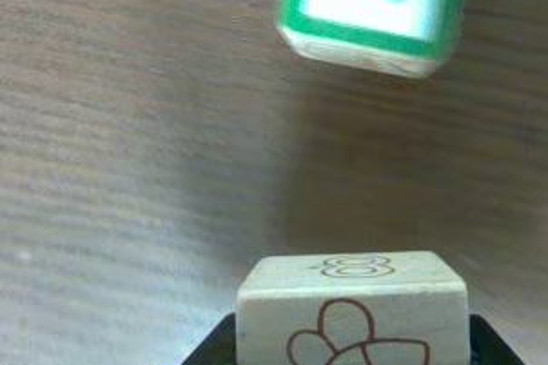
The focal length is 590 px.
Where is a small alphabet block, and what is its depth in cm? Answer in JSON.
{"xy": [351, 320], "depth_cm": 7.9}
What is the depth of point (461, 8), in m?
0.134
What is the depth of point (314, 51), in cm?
12.2
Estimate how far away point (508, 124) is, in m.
0.134
